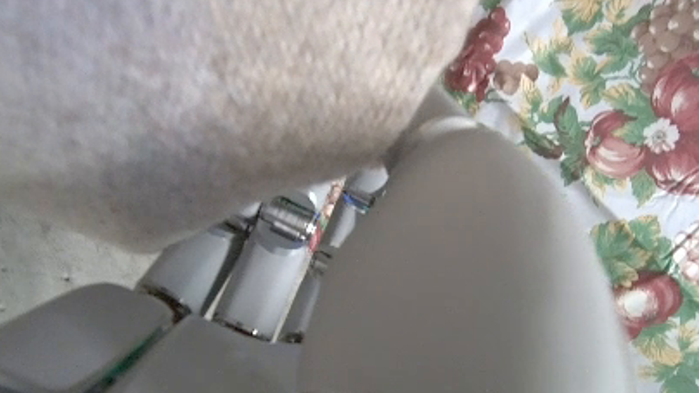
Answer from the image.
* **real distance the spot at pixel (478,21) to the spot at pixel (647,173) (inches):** 9.5
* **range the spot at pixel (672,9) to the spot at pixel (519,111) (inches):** 6.4
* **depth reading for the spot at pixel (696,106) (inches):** 15.8
